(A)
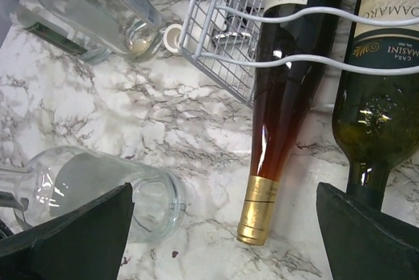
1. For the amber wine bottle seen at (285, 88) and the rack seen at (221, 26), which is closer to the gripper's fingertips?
The amber wine bottle.
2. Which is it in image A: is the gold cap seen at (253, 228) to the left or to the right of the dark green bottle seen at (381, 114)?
Left.
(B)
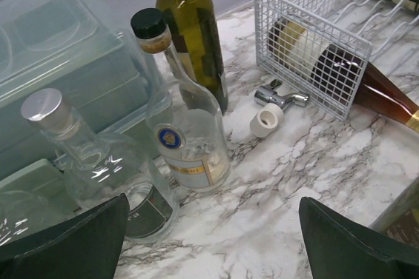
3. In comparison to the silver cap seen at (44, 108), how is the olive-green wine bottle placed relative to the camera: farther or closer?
Farther.
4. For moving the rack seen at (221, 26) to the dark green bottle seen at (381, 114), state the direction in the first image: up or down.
Down.
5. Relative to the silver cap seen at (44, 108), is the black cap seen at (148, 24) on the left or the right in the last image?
Right.
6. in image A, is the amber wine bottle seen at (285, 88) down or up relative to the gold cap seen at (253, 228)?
Up.
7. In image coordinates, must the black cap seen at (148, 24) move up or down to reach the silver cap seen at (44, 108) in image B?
Down.
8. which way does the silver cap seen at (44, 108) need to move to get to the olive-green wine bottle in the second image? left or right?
Right.
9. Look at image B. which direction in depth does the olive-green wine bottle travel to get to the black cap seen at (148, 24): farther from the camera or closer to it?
Closer.
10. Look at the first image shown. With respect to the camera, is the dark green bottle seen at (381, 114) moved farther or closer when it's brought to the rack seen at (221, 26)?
Farther.
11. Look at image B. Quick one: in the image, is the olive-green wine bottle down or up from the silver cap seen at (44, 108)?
Up.
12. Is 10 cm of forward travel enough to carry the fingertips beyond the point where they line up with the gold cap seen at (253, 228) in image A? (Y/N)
Y.
